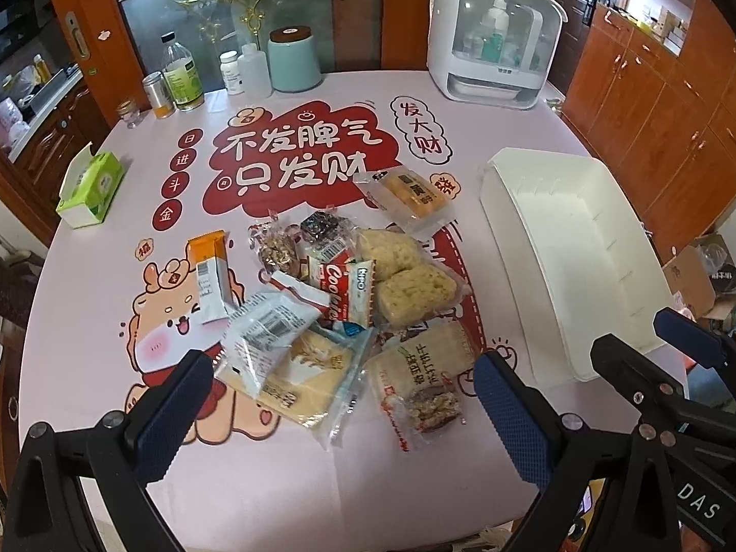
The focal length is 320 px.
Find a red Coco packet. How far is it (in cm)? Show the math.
Pixel: (348, 281)
Edges: (339, 320), (341, 262)
Apparent size = sqrt((341 - 339)^2 + (320 - 262)^2) = 58 px
Physical size: about 5.9 cm
Depth = focal length * physical size / apparent size = 320 * 5.9 / 58 = 32.6 cm
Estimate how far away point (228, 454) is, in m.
0.275
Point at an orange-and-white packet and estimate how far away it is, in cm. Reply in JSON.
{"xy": [209, 247], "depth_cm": 38.3}
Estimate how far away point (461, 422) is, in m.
0.285
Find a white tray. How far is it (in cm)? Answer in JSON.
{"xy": [584, 272], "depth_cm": 36.3}
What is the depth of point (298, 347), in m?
0.292
